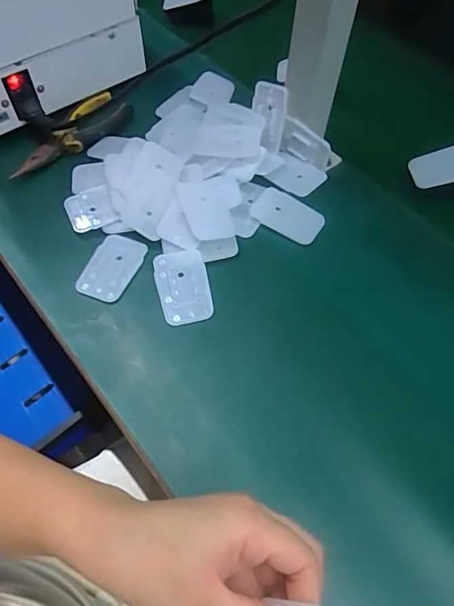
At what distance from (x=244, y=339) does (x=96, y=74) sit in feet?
1.14

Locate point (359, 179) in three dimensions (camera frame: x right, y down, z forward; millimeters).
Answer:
(141, -131, 488)

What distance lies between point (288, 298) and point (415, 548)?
0.689ft

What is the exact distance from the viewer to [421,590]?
295 millimetres

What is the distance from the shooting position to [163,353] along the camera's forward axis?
0.38 m

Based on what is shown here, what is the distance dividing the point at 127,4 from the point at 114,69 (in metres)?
0.07

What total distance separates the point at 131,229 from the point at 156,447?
0.665 ft

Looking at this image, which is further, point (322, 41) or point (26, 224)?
point (26, 224)

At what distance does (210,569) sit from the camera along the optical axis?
8.19 inches

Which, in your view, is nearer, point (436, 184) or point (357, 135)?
point (436, 184)

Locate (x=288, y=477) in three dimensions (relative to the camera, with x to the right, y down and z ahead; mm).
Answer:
(45, 128, 337)

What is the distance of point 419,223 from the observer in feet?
1.51

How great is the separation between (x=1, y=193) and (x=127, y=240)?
0.504ft

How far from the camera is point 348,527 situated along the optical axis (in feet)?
1.03

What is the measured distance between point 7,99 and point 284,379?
39.4cm

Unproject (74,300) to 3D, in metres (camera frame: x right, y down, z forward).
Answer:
(-0.134, -0.002, 0.403)

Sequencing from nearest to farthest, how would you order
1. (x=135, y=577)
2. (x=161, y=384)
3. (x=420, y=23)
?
(x=135, y=577), (x=161, y=384), (x=420, y=23)

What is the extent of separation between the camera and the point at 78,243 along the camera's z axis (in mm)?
434

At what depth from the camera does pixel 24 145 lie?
49.4 centimetres

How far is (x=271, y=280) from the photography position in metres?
0.42

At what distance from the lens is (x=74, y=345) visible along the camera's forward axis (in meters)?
0.38

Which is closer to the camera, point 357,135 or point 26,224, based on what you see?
point 26,224

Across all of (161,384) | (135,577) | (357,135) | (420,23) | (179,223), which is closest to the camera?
(135,577)
